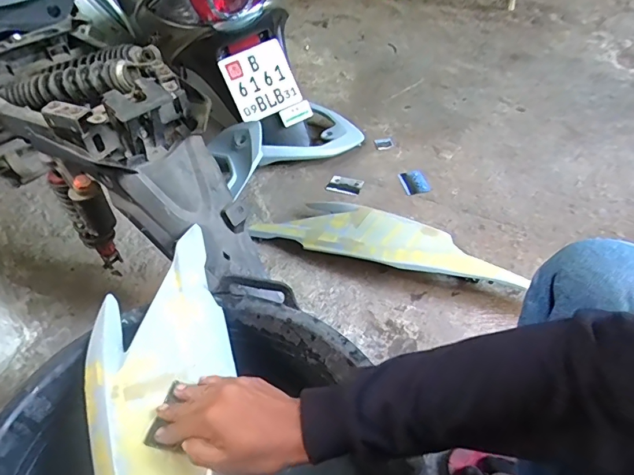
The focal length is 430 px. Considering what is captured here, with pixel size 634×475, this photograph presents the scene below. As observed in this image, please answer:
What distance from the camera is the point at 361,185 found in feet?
3.678

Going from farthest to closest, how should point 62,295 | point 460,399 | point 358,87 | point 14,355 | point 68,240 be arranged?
point 358,87
point 68,240
point 62,295
point 14,355
point 460,399

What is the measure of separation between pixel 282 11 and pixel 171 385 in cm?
98.2

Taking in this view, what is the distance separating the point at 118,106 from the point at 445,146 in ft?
2.830

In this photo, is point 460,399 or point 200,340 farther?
point 200,340

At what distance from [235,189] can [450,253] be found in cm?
53.0

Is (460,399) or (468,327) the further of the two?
(468,327)

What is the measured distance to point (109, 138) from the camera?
64.7 centimetres

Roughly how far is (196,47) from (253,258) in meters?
0.654

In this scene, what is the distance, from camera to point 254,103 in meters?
1.130

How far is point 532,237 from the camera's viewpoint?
3.213ft

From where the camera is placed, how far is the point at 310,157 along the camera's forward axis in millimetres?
1161

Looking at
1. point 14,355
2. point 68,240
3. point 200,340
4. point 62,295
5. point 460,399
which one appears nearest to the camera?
point 460,399

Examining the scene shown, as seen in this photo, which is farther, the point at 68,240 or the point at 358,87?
the point at 358,87

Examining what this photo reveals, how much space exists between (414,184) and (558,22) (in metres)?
1.211

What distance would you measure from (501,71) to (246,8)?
926 millimetres

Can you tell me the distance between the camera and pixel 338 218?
0.949 meters

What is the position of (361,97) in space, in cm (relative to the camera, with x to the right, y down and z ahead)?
(14.1, -44.6, 138.6)

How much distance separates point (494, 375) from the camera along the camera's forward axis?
0.331 meters

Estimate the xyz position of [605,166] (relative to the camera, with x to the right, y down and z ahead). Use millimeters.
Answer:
(749, -184, 1126)

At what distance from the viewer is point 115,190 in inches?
25.70

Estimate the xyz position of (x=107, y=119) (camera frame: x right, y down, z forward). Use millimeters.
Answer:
(-295, -166, 612)

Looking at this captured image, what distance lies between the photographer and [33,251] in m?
0.993
